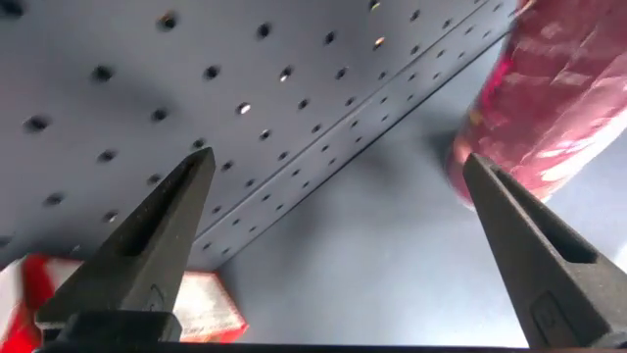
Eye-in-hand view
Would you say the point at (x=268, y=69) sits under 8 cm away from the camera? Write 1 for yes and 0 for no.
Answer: 0
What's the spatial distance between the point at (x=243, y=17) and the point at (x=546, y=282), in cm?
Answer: ~12.3 cm
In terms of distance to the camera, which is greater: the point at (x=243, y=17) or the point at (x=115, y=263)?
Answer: the point at (x=243, y=17)
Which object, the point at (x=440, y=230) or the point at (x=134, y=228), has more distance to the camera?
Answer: the point at (x=440, y=230)
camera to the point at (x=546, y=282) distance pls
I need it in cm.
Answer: ~8.1 cm
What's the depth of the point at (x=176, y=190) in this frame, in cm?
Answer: ~10.1 cm
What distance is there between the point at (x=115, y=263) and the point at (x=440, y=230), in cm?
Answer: ~19.4 cm
